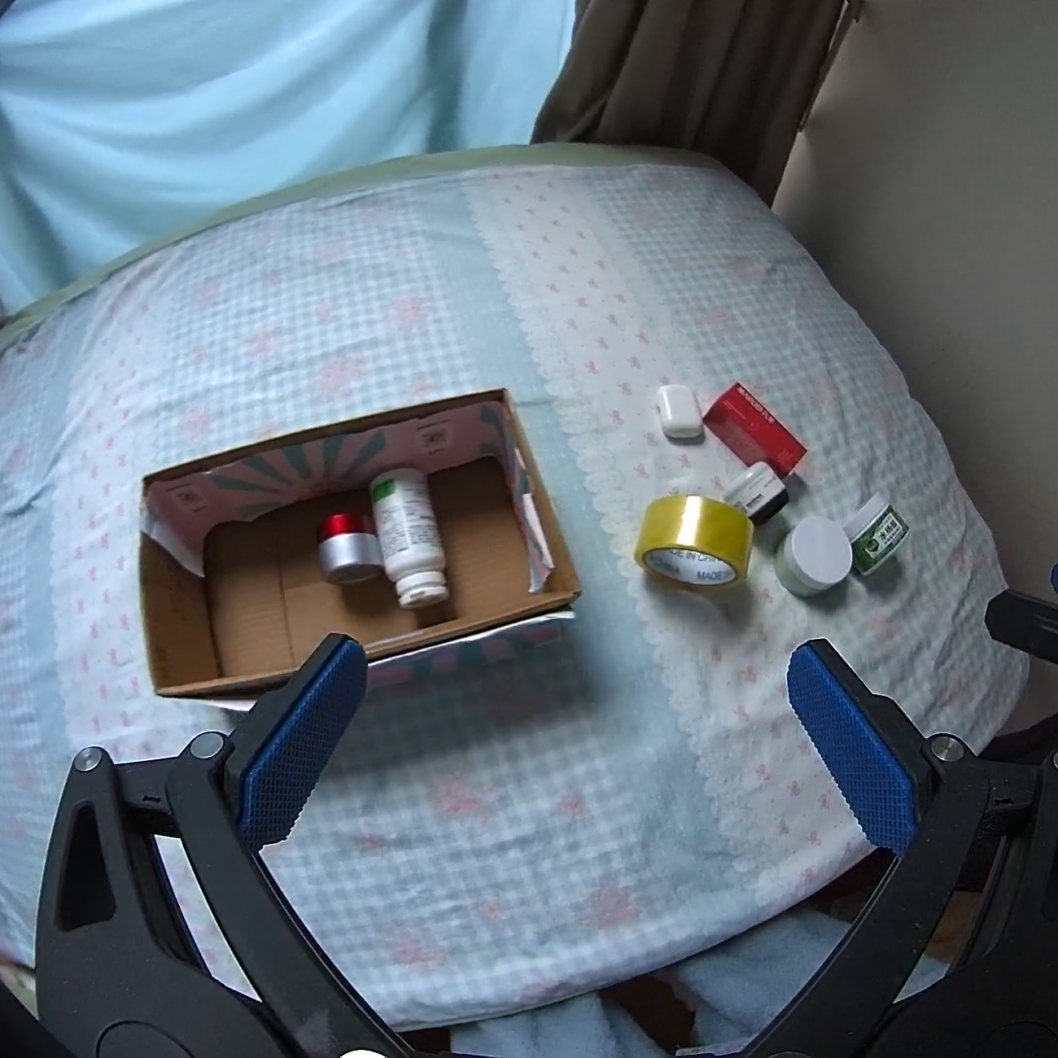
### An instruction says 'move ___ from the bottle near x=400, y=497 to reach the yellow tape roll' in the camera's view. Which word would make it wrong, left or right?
Left.

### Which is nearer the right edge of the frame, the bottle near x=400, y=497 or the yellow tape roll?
The yellow tape roll.

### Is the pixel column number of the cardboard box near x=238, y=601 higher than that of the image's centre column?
No.

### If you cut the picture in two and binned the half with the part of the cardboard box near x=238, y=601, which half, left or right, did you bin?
Left.

